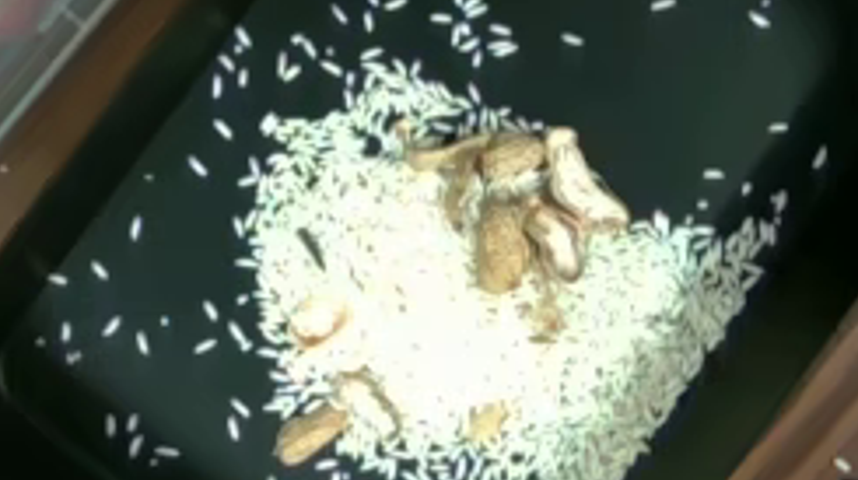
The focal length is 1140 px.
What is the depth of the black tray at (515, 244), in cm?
31.4
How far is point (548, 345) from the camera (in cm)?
32.4
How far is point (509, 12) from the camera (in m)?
0.333
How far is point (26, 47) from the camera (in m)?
0.330
